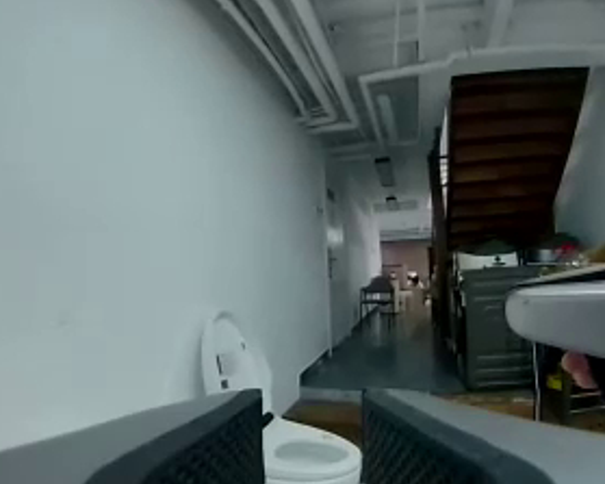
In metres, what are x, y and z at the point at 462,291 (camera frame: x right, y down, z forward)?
(1.073, 0.340, 2.054)

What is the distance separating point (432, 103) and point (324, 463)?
2.778 m

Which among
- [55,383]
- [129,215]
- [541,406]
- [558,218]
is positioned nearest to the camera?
[55,383]

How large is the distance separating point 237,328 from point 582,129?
10.594 ft

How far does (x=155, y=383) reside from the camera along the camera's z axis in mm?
1086

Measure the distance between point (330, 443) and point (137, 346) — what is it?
0.851 meters

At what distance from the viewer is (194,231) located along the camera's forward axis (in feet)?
4.503

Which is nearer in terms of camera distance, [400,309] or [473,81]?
[473,81]

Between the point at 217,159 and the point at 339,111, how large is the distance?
4.723 ft

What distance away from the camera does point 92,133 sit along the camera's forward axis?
2.946 feet

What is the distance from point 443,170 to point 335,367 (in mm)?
2411

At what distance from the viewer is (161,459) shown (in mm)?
68

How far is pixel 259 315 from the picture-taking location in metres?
1.860

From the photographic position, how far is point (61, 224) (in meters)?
0.803

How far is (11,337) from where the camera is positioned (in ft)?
2.101

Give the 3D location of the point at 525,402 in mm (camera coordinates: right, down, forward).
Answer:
(1372, 1006, 1682)

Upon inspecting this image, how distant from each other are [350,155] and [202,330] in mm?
2786

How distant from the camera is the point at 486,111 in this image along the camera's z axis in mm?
2416

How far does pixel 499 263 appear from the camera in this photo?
2.486 m

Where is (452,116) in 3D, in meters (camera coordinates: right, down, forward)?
(1.284, -1.079, 2.552)

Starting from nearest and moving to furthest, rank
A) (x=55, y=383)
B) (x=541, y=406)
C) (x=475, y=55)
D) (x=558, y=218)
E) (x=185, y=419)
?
(x=185, y=419)
(x=55, y=383)
(x=541, y=406)
(x=475, y=55)
(x=558, y=218)

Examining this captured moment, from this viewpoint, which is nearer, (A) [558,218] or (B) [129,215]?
(B) [129,215]

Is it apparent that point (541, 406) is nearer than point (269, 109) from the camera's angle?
Yes
